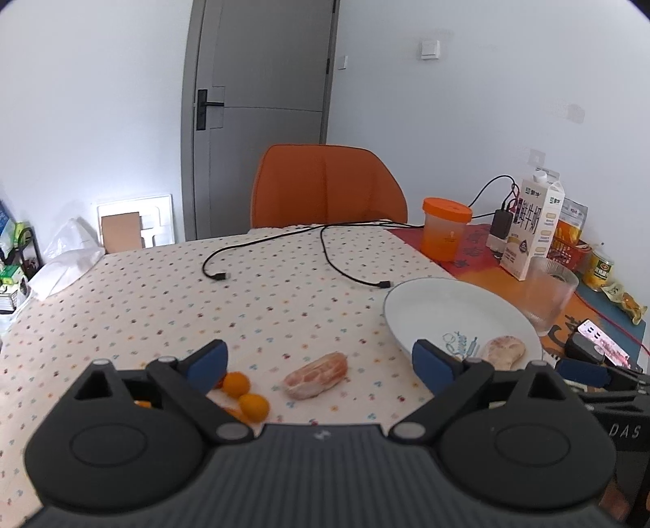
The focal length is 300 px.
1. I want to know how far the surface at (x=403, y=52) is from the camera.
104.5 centimeters
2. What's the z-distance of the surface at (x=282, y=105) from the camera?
156.4 centimeters
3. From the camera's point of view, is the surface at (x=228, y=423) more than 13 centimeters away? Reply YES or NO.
NO
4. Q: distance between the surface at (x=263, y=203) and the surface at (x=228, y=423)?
69.4 centimeters
